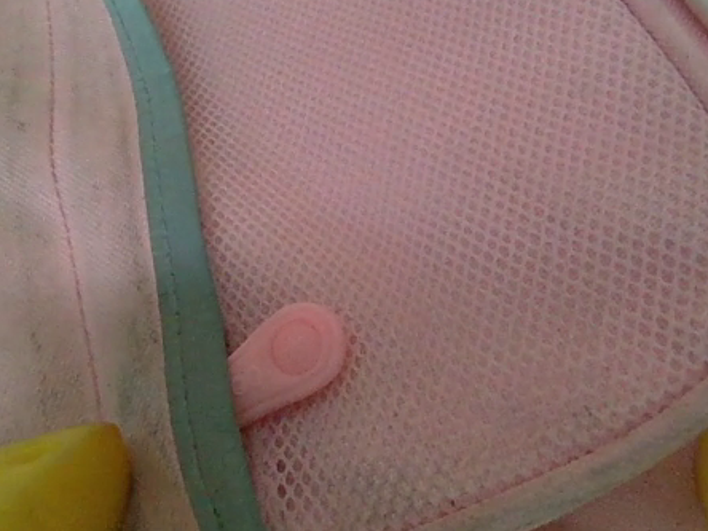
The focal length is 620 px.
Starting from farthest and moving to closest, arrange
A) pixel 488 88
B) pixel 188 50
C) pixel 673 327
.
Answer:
1. pixel 188 50
2. pixel 488 88
3. pixel 673 327

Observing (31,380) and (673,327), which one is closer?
(673,327)

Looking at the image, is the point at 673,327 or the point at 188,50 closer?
the point at 673,327

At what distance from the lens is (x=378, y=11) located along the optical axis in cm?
11.7

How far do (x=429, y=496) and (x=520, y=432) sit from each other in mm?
16

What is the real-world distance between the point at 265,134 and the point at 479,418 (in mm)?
64

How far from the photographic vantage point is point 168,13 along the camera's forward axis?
0.135m

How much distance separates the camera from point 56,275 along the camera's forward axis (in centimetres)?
12.0

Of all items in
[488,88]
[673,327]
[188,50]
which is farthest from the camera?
[188,50]

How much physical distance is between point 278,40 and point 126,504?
0.087 m

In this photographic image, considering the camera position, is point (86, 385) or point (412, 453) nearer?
point (412, 453)

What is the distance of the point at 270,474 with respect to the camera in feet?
0.321

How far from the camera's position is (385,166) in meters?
0.107

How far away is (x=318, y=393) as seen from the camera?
9.9 cm

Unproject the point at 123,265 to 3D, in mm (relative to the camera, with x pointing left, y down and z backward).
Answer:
(41, 0, -115)

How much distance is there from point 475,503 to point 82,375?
2.80 inches

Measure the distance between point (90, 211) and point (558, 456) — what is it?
0.094 meters

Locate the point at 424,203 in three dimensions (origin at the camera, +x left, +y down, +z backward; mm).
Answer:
(-12, -10, -102)

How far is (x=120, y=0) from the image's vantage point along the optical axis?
138 millimetres

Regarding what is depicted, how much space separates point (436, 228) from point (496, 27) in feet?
0.129

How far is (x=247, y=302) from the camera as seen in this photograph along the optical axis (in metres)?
0.106

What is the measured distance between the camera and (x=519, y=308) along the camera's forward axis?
0.093m

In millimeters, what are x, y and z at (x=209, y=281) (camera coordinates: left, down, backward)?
(24, 3, -108)
